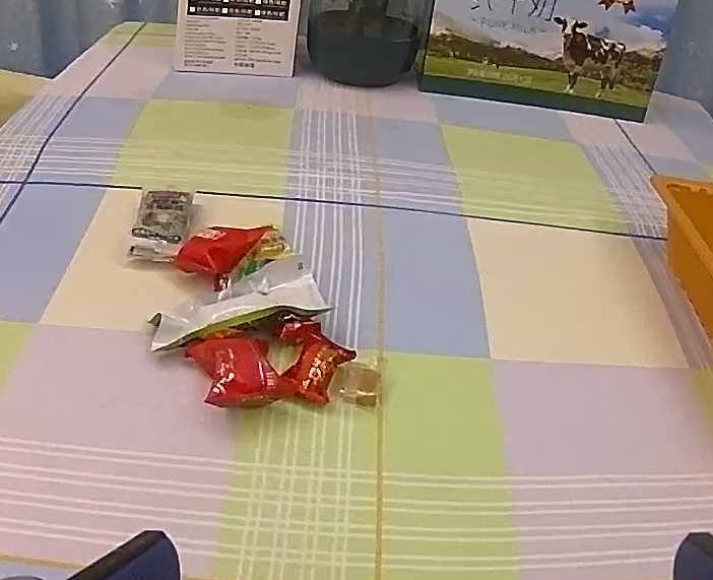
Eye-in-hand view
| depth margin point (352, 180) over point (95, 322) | 177mm |
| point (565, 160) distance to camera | 739mm |
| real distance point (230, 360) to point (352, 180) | 279mm |
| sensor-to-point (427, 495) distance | 394mm |
